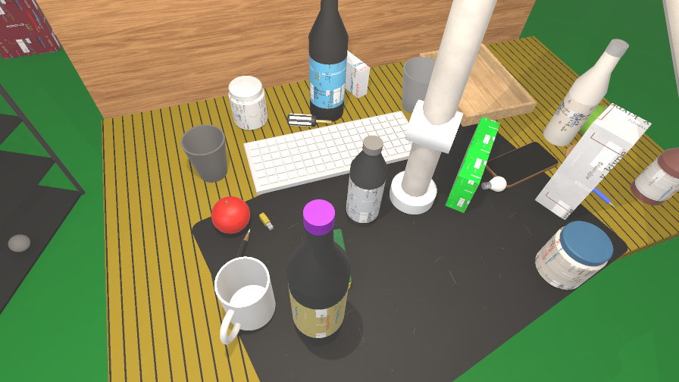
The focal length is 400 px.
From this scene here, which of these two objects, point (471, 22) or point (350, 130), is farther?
point (350, 130)

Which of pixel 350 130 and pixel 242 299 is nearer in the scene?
pixel 242 299

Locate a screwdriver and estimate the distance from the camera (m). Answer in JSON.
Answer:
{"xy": [304, 120], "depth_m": 0.850}

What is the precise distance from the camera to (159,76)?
34.85 inches

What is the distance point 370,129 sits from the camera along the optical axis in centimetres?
84.7

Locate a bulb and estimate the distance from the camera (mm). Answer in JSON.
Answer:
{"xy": [495, 184], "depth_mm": 763}

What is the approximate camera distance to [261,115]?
834 mm

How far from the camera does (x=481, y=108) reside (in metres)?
0.927

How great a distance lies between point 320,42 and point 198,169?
1.064 feet

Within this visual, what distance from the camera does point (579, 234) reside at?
61.3cm

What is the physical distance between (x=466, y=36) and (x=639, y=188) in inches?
21.98

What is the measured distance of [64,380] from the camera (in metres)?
1.278

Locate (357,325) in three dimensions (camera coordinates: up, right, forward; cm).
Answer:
(-20.8, 2.7, 61.2)

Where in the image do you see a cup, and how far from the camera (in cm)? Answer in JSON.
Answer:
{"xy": [204, 143], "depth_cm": 75.8}

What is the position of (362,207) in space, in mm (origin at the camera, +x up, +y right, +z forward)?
(-27, 39, 668)

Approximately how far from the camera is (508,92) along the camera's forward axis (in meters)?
0.965

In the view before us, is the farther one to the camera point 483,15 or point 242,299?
point 242,299

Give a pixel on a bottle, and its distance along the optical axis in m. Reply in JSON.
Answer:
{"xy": [366, 183], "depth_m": 0.617}

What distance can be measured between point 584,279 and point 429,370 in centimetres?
28.8

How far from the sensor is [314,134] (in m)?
0.831

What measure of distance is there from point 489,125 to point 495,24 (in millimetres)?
525
